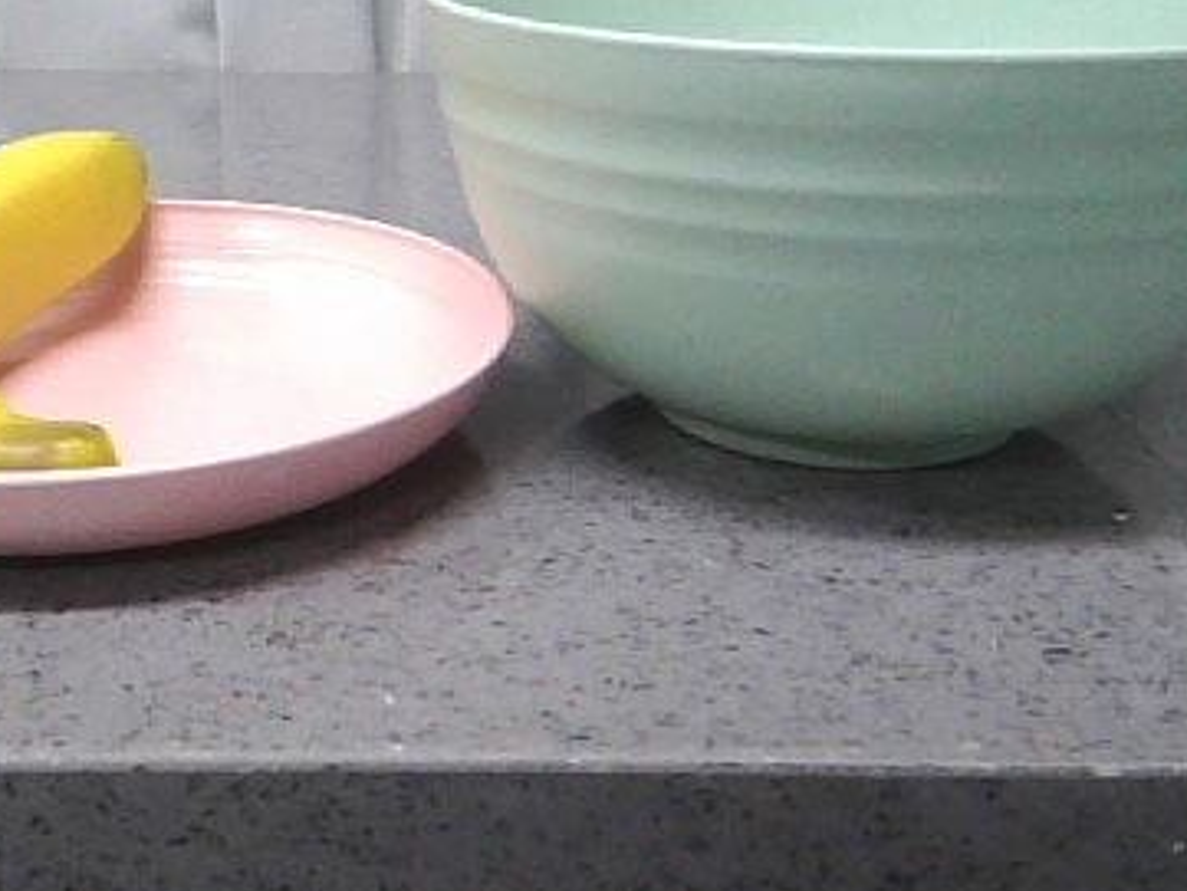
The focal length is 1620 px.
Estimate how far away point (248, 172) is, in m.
0.853
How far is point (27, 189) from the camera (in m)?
0.397
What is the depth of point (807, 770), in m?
0.252
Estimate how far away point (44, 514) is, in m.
0.283
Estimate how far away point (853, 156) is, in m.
0.275
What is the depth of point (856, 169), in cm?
27.6
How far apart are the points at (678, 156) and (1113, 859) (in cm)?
13.9
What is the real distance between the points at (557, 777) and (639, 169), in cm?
11.4
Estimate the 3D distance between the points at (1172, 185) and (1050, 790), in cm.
10.9
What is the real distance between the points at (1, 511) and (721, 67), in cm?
14.6
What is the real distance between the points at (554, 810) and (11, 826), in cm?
8.5
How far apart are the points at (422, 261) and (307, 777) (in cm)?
20.2
